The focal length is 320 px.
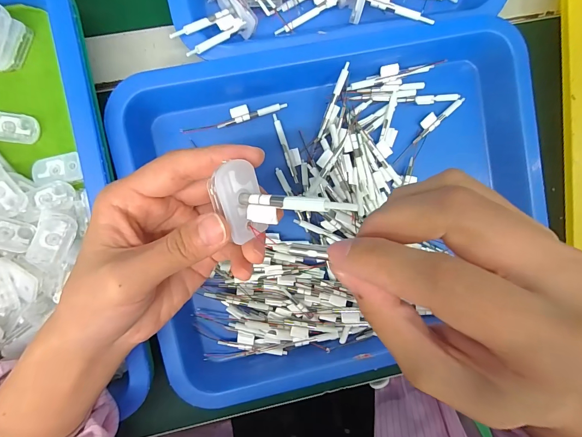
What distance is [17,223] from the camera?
0.220m

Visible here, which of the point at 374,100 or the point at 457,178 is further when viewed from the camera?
the point at 374,100

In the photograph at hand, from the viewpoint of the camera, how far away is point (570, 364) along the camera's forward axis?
85 mm

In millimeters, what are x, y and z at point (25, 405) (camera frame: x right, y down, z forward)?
(-145, 101, 174)

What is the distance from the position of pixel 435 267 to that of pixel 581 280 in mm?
43

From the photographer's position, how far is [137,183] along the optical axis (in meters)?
0.154

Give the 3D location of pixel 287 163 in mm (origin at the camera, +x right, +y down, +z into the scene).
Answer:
(-3, -47, 271)

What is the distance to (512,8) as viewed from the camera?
28.4 cm

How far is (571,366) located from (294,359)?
22.0cm

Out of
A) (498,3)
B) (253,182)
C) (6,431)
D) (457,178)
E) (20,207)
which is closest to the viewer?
(457,178)

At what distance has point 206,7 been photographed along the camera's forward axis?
25.3 centimetres

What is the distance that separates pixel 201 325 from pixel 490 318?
240mm

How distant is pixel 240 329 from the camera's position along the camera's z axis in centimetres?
27.3

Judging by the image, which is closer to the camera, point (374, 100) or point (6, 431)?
point (6, 431)

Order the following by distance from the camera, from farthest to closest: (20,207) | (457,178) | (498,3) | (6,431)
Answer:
(498,3), (20,207), (6,431), (457,178)

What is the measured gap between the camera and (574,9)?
0.257m

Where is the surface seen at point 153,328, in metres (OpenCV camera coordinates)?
(-0.078, 0.062, 0.182)

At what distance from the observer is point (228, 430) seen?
291 mm

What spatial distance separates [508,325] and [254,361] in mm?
233

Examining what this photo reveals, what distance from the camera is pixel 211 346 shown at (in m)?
0.279

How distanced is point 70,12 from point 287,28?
0.153m

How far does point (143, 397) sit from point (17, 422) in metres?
0.079

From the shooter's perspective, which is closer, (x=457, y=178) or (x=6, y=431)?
(x=457, y=178)
